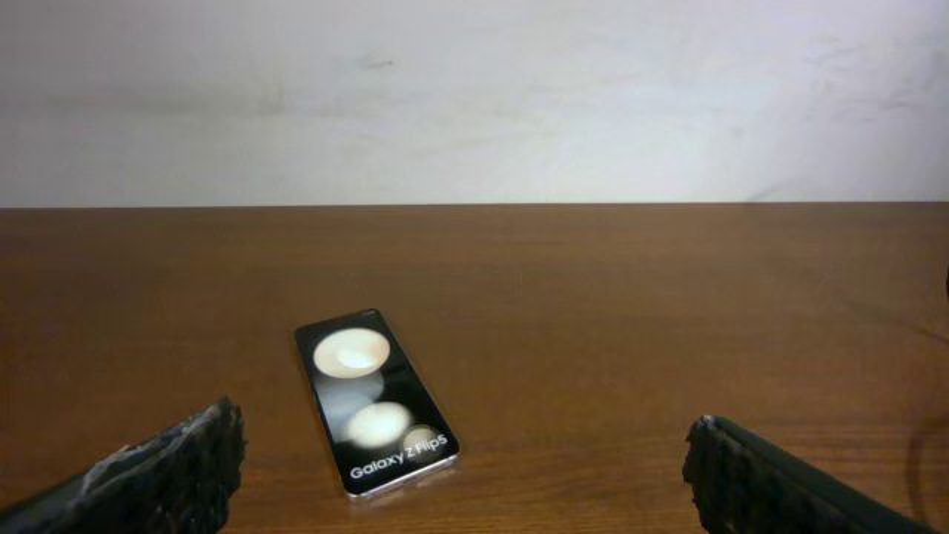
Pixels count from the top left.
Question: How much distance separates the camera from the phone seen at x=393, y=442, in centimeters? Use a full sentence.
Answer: From where the picture was taken, the phone seen at x=393, y=442 is about 29.2 cm away.

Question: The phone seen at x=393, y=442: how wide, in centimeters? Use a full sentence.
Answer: A grasp on the phone seen at x=393, y=442 requires a jaw opening of about 6.9 cm.

